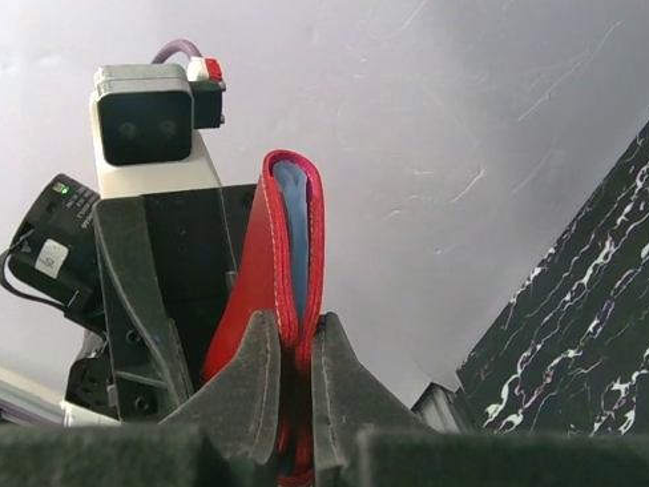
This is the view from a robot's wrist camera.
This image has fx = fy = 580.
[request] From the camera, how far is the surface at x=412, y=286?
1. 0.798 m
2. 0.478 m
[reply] 1. 0.798 m
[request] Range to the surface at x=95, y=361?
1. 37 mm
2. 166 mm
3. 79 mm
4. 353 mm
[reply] 4. 353 mm
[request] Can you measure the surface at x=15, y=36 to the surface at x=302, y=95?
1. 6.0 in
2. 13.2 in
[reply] 2. 13.2 in
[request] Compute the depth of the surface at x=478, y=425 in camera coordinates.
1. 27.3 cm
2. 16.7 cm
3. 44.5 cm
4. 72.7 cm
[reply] 4. 72.7 cm
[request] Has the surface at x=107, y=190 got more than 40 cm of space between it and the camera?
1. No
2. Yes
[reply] 1. No
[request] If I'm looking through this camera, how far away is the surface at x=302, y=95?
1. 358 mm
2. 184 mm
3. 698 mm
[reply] 3. 698 mm
